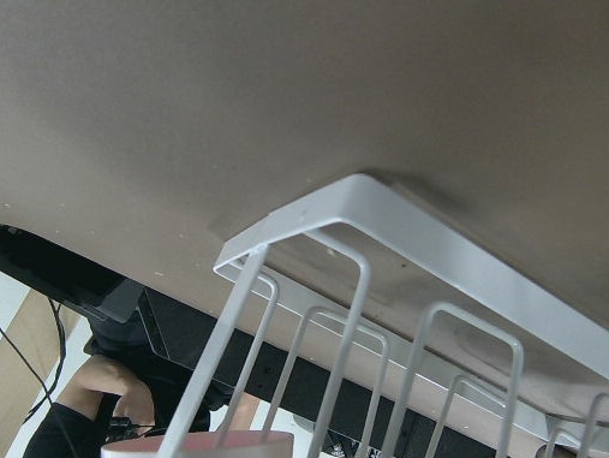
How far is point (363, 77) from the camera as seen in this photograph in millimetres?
113

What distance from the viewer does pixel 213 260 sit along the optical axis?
0.975 ft

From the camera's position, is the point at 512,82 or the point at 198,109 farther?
the point at 198,109

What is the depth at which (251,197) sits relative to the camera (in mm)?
195

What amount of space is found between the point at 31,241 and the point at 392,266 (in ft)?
1.264

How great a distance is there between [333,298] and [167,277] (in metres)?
0.164

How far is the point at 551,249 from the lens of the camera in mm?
143

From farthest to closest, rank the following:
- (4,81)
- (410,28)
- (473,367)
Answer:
(473,367), (4,81), (410,28)

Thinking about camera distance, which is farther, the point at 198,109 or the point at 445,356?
the point at 445,356

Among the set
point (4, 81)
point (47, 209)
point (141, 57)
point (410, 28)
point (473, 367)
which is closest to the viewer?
point (410, 28)

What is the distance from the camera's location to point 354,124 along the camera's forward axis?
12.9 cm

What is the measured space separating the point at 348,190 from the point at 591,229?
0.192 feet

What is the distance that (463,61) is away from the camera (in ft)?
0.321

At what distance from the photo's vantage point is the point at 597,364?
164 mm

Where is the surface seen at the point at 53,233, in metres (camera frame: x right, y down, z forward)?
(-0.177, 0.004, 0.405)

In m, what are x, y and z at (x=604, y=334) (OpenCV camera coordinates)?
(0.093, 0.033, 0.168)

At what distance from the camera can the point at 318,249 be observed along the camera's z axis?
214mm

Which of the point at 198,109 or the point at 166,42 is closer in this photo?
the point at 166,42

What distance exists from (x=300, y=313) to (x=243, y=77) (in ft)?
0.507

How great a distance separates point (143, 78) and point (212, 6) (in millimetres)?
45

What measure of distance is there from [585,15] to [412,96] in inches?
1.48

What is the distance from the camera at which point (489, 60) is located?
9.5cm

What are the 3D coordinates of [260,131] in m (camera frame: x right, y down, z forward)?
(-0.012, -0.026, 0.150)
